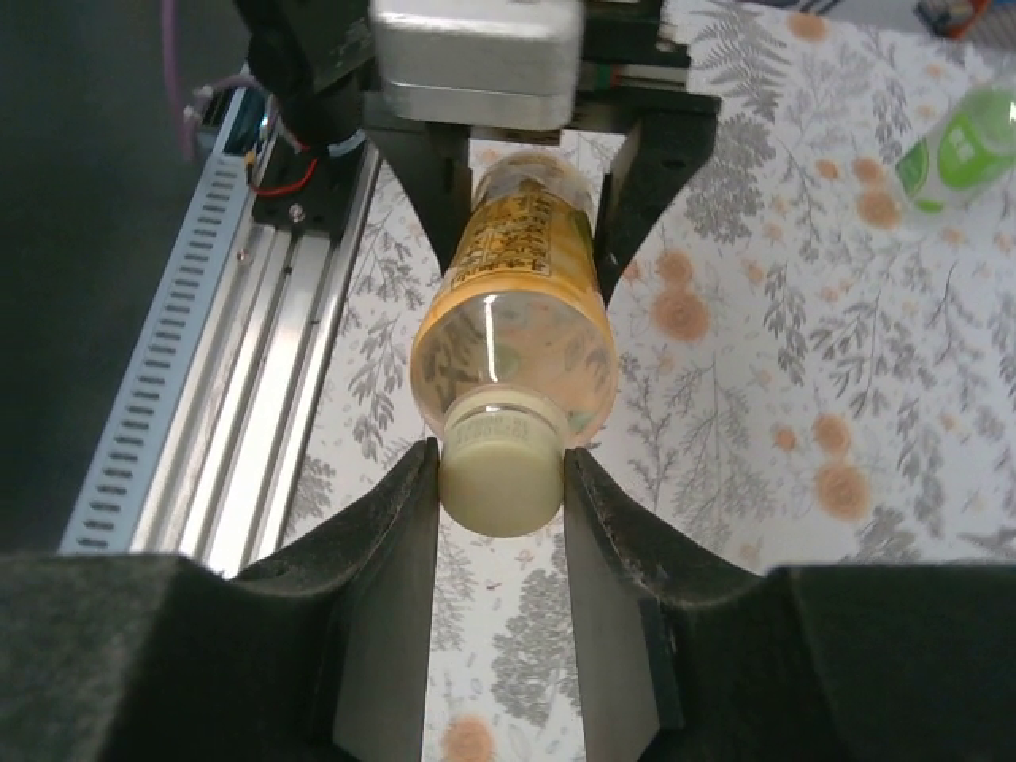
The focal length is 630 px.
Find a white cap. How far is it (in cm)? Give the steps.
Pixel: (502, 459)
Edges: (497, 536), (507, 389)
Apparent size = √((507 - 497)² + (536 - 389)²) = 147 px
Actual size ≈ 3.5 cm
Distance = focal length × actual size / apparent size = 630 × 3.5 / 147 = 15.0 cm
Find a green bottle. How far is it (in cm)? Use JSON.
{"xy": [969, 150], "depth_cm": 46.2}
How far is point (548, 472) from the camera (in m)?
0.14
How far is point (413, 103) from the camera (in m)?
0.14
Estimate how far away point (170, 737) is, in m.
0.04
